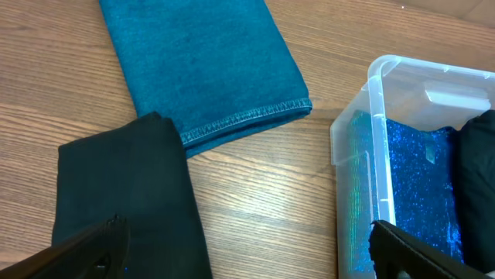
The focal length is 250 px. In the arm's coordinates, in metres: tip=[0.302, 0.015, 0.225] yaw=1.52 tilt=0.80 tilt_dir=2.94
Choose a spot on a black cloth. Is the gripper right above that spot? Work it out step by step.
Black cloth: at (124, 173)
Spot straight below the gripper: (218, 228)
Offset right in the image ≈ -0.103 m
Offset up in the image ≈ 0.053 m
Image right, in the arm's axes = (cos(yaw), sin(yaw)) = (cos(1.52), sin(1.52)) = (0.051, 0.999)
Image up, in the arm's axes = (-sin(yaw), cos(yaw)) = (-0.999, 0.051)
Move = offset right × image right + offset up × image up = -0.103 × (0.051, 0.999) + 0.053 × (-0.999, 0.051) = (-0.058, -0.100) m
New position = tip + move = (0.302, 0.015) + (-0.058, -0.100) = (0.244, -0.085) m
Distance to move = √((-0.058)² + (-0.100)²) = 0.116 m
Lined up (within 0.02 m)? 0.116 ≥ 0.02, so no
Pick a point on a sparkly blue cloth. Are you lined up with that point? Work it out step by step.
Sparkly blue cloth: at (420, 149)
Spot straight below the gripper: (218, 228)
Offset right in the image ≈ 0.249 m
Offset up in the image ≈ 0.095 m
Image right, in the arm's axes = (cos(yaw), sin(yaw)) = (cos(1.52), sin(1.52)) = (0.051, 0.999)
Image up, in the arm's axes = (-sin(yaw), cos(yaw)) = (-0.999, 0.051)
Move = offset right × image right + offset up × image up = 0.249 × (0.051, 0.999) + 0.095 × (-0.999, 0.051) = (-0.082, 0.254) m
New position = tip + move = (0.302, 0.015) + (-0.082, 0.254) = (0.220, 0.269) m
Distance to move = √((-0.082)² + 0.254²) = 0.267 m
Lined up (within 0.02 m)? 0.267 ≥ 0.02, so no
